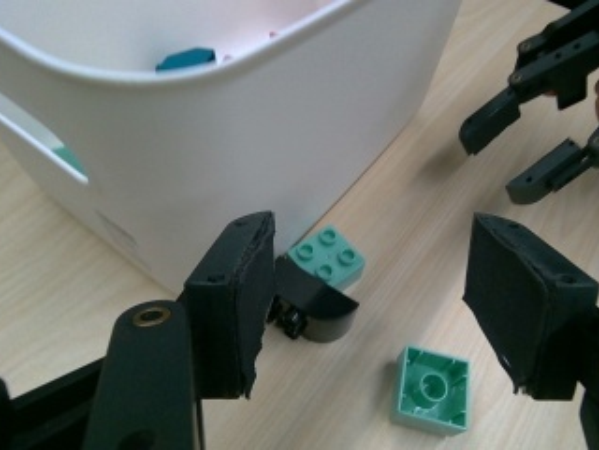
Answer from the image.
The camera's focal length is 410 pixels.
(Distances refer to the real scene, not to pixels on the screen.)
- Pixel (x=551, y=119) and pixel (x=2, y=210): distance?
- ~40.6 centimetres
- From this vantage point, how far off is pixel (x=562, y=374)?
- Somewhere near 7.0 centimetres.
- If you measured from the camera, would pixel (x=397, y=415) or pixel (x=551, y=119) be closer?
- Pixel (x=397, y=415), I think.
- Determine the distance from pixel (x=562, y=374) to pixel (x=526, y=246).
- ~2.5 centimetres
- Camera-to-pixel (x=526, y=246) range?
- 7.9 centimetres, roughly.
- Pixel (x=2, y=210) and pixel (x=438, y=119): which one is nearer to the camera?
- Closer: pixel (x=2, y=210)
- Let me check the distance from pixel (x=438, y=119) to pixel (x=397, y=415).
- ~23.5 centimetres
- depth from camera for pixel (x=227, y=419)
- Somewhere near 19.3 centimetres.
